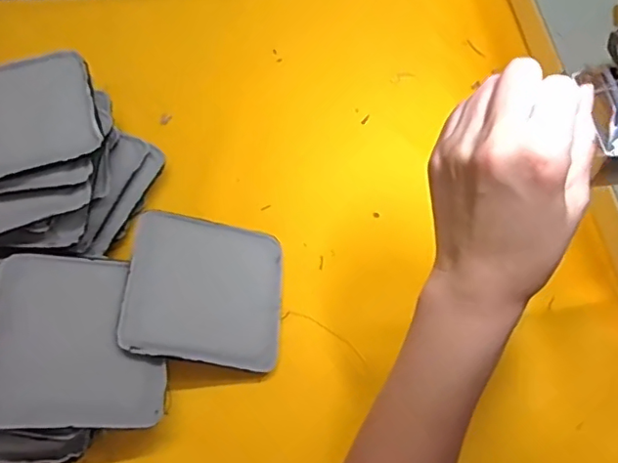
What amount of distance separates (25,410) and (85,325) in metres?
0.070

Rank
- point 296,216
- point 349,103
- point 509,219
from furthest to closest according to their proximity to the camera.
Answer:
1. point 349,103
2. point 296,216
3. point 509,219

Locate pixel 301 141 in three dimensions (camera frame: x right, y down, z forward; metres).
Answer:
(-0.008, -0.094, 0.577)

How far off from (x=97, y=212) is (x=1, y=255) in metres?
0.081

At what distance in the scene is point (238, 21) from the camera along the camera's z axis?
636 mm

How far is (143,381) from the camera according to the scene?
42.2 cm

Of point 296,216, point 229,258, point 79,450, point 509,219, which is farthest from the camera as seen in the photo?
point 296,216

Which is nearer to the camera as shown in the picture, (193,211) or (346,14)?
(193,211)

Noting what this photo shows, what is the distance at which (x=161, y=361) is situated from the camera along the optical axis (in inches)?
16.70

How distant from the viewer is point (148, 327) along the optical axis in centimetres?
42.3

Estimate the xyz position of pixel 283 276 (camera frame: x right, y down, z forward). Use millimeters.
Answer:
(-23, 40, 495)

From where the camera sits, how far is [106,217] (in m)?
0.485

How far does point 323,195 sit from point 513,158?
0.298m

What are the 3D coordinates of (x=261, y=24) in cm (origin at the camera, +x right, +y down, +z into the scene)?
(-5.4, -23.7, 63.8)

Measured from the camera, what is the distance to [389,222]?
1.753 ft

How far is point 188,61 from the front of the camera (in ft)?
1.990

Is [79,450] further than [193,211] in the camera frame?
No

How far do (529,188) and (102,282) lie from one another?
0.324 meters

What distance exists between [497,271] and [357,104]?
35.2 cm

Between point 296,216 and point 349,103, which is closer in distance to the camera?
point 296,216

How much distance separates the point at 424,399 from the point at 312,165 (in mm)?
326

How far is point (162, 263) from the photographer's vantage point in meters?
0.448

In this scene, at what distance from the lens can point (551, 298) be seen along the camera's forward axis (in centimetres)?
50.0
